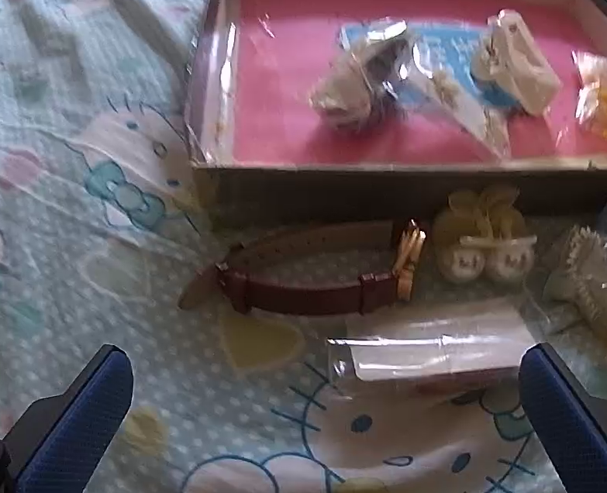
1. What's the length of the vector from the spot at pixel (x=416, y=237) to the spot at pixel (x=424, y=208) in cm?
Just about 2.6 centimetres.
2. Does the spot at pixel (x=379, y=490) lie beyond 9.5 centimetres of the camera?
yes
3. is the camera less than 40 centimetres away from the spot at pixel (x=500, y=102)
yes
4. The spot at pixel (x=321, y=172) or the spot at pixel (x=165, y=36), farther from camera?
I'd go with the spot at pixel (x=165, y=36).
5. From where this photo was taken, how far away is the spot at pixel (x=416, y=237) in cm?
Its depth is about 17.5 centimetres.
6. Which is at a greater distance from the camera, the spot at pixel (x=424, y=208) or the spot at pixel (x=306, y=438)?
The spot at pixel (x=424, y=208) is further away.
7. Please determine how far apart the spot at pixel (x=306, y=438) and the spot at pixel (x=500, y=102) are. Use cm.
It's about 21.6 centimetres.
